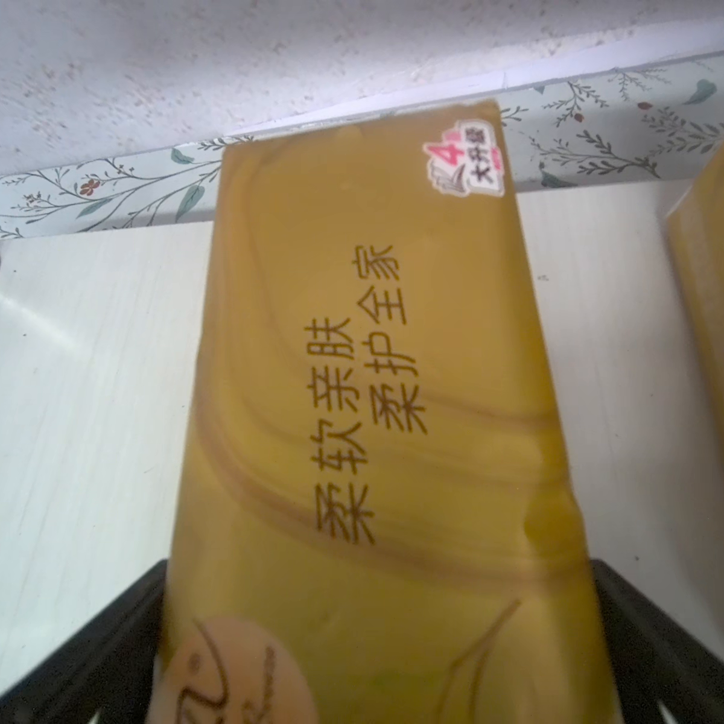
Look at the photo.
> Figure out the distance from the fingertips to the shiny gold tissue pack at column 370, row 376.
Around 4.8 centimetres to the shiny gold tissue pack at column 370, row 376.
